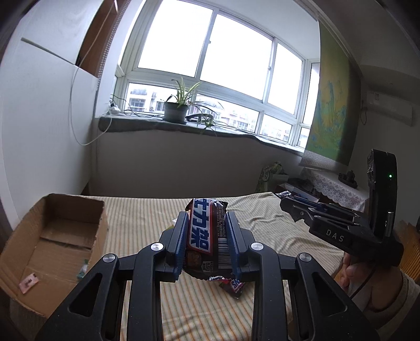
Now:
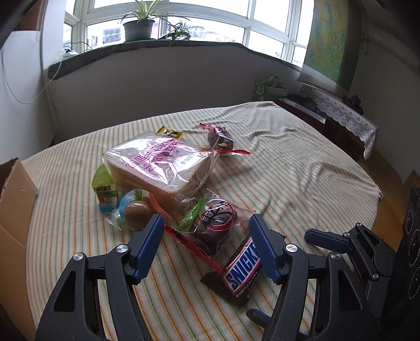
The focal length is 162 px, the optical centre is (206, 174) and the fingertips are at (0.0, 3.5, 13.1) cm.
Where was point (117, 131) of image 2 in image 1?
[166, 204]
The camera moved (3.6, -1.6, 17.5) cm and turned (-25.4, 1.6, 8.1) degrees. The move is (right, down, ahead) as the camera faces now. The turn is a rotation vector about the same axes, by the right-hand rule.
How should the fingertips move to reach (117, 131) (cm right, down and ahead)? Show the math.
In image 1: (166, 204)
Lens distortion: too large to triangulate
Depth by eye: about 25.5 cm
Right of the camera: about -16.1 cm
Down from the camera: about -7.8 cm
Offset = (right, down, depth) - fingertips = (-16.1, -7.8, 25.5) - (0.0, 3.5, 13.1) = (-16.1, -11.3, 12.4) cm
Would closing now pinch that exact spot? no
